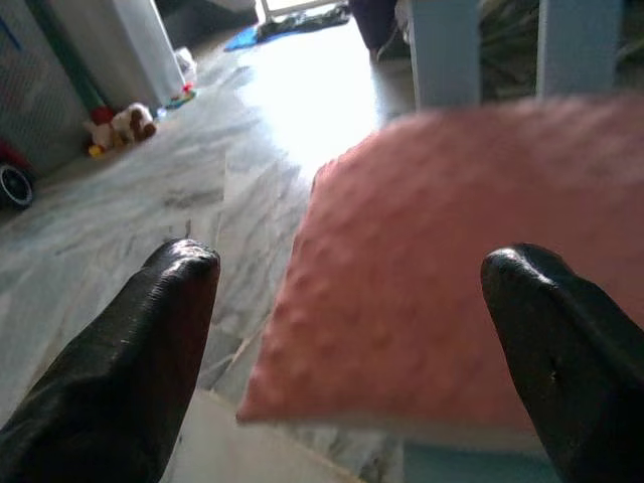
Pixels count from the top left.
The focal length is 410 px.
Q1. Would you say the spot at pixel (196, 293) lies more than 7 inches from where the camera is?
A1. No

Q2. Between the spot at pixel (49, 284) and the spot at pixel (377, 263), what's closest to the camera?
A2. The spot at pixel (377, 263)

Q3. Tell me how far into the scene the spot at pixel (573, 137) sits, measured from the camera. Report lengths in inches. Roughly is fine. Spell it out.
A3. Nine inches

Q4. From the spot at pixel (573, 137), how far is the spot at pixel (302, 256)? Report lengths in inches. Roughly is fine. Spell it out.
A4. Six inches

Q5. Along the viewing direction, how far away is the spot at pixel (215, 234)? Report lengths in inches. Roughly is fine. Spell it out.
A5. Thirty-six inches

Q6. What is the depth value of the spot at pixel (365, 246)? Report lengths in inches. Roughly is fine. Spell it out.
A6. Eight inches

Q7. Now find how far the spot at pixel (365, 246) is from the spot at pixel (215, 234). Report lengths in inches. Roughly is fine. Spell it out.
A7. Thirty inches

